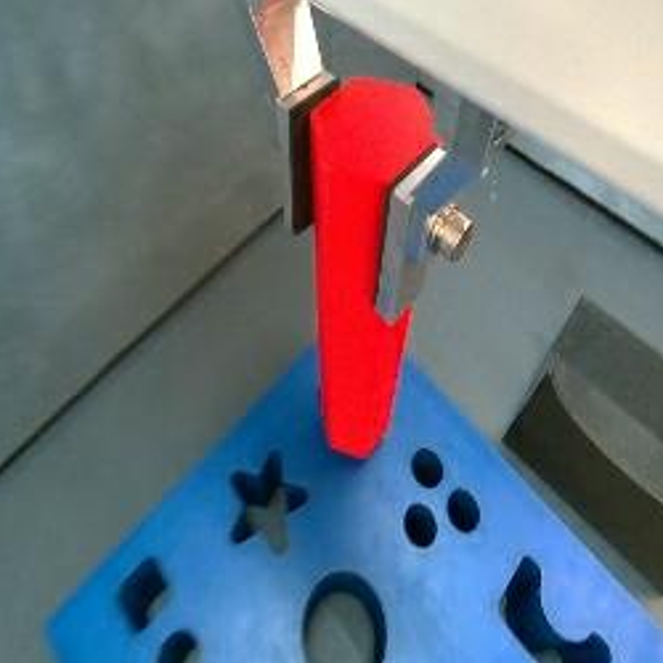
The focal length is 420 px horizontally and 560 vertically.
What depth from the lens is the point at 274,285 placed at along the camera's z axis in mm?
365

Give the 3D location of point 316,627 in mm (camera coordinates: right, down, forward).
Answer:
(-9, 134, 248)

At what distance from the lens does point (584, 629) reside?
211mm

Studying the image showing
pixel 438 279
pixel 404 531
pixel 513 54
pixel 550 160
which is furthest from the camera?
pixel 550 160

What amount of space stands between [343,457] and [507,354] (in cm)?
17.2

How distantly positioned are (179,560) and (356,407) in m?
0.117

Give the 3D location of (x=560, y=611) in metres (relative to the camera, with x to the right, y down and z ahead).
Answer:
(0.118, 0.108, 0.214)

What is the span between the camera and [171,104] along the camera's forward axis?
1.089 ft

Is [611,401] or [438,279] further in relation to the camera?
[438,279]

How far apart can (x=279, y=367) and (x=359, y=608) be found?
0.143 meters

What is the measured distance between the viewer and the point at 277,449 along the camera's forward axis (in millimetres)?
248

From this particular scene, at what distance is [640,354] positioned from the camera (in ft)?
1.007

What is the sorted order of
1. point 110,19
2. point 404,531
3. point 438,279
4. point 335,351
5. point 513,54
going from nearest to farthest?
1. point 513,54
2. point 335,351
3. point 404,531
4. point 110,19
5. point 438,279

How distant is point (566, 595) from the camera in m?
0.217

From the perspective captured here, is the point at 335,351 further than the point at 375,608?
No

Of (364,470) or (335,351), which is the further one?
(364,470)

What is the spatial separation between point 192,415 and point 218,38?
23.9 centimetres

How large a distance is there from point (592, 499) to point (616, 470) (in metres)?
0.033

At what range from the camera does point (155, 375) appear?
1.058ft

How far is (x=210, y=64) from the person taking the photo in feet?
1.146

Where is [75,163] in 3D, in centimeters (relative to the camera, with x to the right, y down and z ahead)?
(-18.4, -9.1, 29.3)

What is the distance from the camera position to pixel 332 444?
0.223 metres

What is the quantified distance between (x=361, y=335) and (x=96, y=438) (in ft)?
0.780
